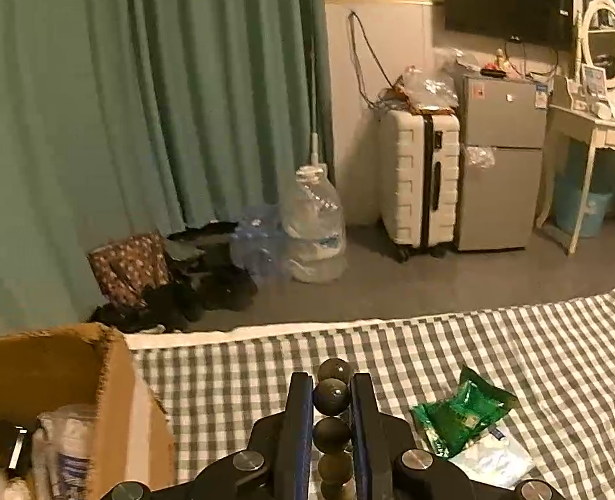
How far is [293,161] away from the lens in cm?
194.8

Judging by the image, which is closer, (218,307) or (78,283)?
(78,283)

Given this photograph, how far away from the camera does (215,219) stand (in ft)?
6.88

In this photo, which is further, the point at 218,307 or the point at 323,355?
the point at 218,307

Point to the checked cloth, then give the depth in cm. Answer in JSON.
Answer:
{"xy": [565, 391], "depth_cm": 31.5}

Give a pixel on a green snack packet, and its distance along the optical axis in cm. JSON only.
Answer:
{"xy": [461, 411], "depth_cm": 29.6}

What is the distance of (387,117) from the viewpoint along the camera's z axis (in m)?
1.54

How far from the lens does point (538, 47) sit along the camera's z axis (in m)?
1.53

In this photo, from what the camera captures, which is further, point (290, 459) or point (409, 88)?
point (409, 88)

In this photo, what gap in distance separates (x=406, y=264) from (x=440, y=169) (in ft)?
1.43

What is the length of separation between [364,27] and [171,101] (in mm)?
972

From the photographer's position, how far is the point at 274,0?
156.7 centimetres

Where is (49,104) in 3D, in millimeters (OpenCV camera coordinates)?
(-858, -503, 1036)

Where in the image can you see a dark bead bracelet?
(334, 435)

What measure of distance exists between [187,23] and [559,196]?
2059mm

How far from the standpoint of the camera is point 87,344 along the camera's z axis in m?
0.24

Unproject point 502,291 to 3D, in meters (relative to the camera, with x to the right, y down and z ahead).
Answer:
(0.786, 0.157, 1.441)

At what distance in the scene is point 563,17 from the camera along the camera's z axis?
4.556 feet

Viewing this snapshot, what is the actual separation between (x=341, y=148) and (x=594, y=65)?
1451 mm

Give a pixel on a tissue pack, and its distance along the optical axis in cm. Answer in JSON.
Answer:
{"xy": [492, 457], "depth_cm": 25.7}

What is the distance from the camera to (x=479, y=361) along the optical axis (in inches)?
14.45
